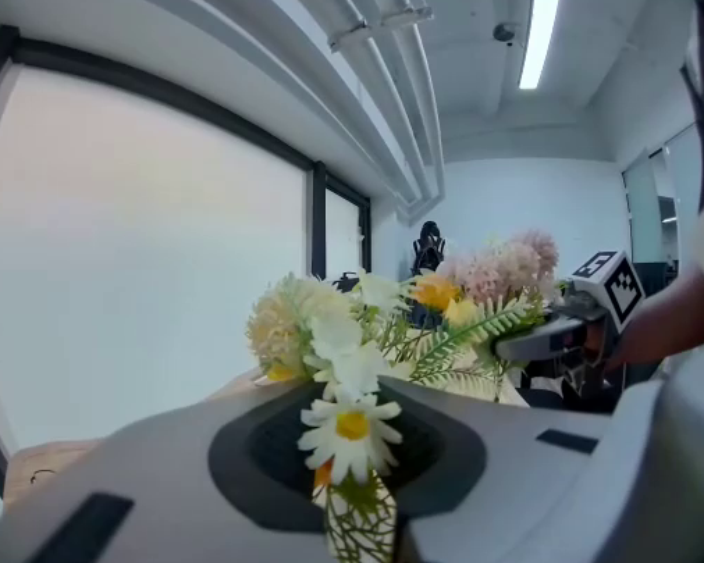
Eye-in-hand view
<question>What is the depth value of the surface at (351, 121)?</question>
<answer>113.9 centimetres</answer>
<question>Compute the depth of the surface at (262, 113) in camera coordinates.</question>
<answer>74.9 centimetres</answer>
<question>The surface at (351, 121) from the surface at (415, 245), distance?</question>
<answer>144.0 centimetres</answer>
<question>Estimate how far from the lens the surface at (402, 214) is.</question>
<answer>247.0 centimetres</answer>
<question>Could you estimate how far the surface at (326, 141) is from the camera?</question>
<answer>103.7 centimetres</answer>
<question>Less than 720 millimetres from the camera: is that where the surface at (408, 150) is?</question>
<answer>no</answer>
